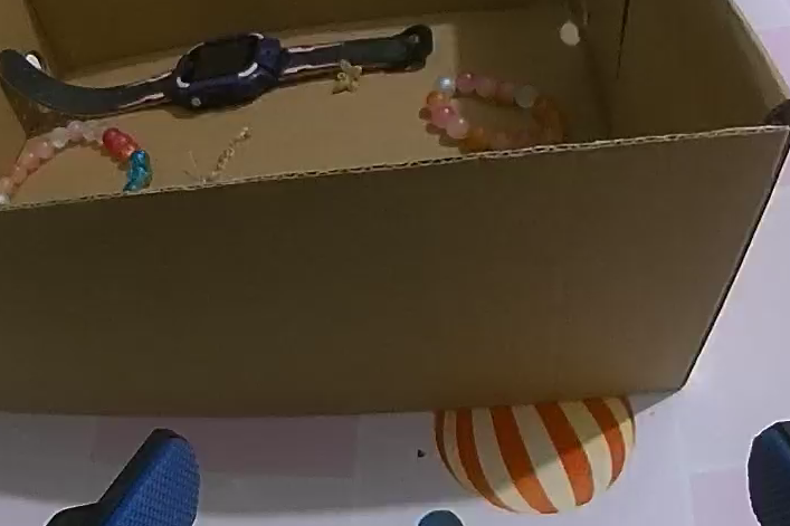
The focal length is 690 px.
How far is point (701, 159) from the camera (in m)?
0.118
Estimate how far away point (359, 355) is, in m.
0.170
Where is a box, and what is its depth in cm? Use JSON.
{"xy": [312, 252], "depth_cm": 13.2}
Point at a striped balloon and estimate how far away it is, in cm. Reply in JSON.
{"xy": [554, 453], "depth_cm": 19.5}
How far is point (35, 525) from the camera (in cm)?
18.4
